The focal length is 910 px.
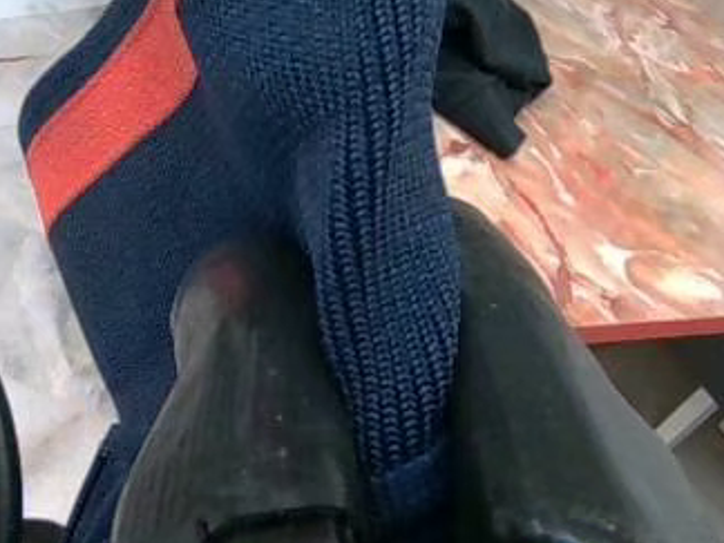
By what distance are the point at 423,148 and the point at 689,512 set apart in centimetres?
3.5

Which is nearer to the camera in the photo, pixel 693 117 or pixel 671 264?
pixel 671 264

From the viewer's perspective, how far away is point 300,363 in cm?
6.1

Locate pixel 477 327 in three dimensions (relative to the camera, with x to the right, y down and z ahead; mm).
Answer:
(8, 4, 66)

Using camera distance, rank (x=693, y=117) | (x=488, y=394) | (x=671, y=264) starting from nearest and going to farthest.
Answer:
(x=488, y=394)
(x=671, y=264)
(x=693, y=117)

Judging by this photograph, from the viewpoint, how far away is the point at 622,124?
852mm

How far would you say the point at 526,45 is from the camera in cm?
77.3

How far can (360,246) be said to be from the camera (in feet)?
0.21

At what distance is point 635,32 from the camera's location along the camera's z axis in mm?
1142

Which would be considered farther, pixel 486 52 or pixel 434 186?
pixel 486 52

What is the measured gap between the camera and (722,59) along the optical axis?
1215 mm

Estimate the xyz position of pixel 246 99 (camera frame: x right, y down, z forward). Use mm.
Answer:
(-9, -14, 74)

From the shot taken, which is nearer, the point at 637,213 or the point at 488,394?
the point at 488,394

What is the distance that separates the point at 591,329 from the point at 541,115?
29.1cm

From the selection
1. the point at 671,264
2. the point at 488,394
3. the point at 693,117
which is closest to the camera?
the point at 488,394

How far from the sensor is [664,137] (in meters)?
0.87

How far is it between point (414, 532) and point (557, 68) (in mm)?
887

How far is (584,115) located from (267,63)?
797 mm

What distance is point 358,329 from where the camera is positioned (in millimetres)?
64

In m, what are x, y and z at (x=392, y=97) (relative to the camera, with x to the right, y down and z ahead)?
(0.002, -0.013, 0.068)

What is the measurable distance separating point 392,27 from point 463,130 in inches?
25.33

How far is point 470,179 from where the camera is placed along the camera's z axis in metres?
0.63
